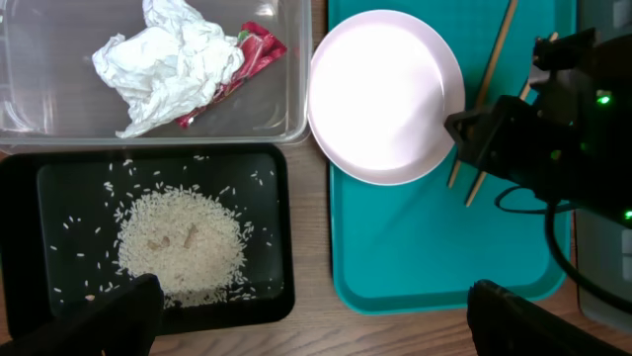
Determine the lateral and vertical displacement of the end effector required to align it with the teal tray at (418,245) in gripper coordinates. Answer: Right by 123 mm and down by 171 mm.
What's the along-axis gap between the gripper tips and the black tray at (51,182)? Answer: 224 mm.
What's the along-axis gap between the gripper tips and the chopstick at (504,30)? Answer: 354 mm.
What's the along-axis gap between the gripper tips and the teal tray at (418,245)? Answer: 243 mm.
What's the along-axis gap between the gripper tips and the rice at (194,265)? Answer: 205 mm.
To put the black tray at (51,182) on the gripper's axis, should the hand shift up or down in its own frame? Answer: Down.
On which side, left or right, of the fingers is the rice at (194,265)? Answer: Left.
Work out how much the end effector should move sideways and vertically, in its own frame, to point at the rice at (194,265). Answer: Left by 136 mm and down by 170 mm.
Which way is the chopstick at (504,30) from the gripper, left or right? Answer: Right.
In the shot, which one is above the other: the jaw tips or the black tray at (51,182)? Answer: The black tray at (51,182).
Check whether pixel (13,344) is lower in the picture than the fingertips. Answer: Yes.
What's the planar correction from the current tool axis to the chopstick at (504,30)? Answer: Right by 226 mm and up by 65 mm.
